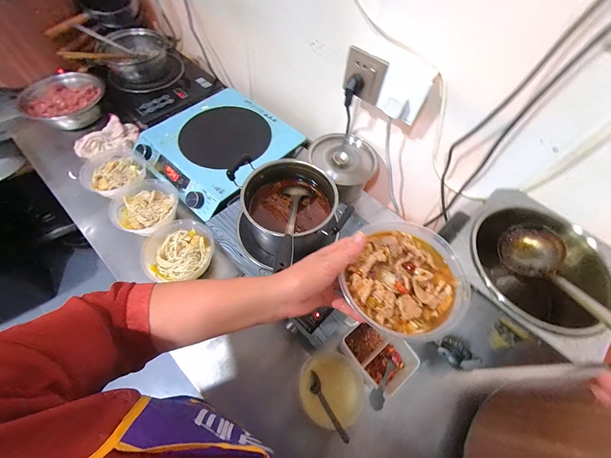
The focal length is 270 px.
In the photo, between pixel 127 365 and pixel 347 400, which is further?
pixel 347 400

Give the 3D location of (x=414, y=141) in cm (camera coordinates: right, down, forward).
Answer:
(25.4, -20.6, 62.4)

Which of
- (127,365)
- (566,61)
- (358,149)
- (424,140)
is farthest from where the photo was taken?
(358,149)

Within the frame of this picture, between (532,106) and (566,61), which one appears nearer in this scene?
(566,61)

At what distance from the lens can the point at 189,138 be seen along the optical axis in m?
0.723

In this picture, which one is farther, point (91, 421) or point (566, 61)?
point (566, 61)

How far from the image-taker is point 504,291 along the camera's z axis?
50.5 centimetres

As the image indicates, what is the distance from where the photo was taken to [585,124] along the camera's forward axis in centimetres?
42.6

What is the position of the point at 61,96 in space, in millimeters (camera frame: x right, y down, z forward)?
(-710, -387, 779)

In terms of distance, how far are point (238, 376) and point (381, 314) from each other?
36.7 cm

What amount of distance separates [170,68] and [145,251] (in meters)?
0.609

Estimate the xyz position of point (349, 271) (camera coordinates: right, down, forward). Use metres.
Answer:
(0.053, 0.052, 0.328)

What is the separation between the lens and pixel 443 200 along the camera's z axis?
2.198 feet

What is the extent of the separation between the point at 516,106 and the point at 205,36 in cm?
84.2

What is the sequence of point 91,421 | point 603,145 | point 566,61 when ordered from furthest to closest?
point 603,145, point 566,61, point 91,421

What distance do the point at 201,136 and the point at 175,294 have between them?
0.562 m

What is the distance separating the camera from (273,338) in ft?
1.801

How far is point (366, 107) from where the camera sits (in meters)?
0.659

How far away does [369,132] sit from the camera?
0.684 m

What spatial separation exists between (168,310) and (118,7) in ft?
3.513

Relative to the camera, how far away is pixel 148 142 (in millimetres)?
702

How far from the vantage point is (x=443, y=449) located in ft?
1.595

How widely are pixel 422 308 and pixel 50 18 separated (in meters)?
1.162
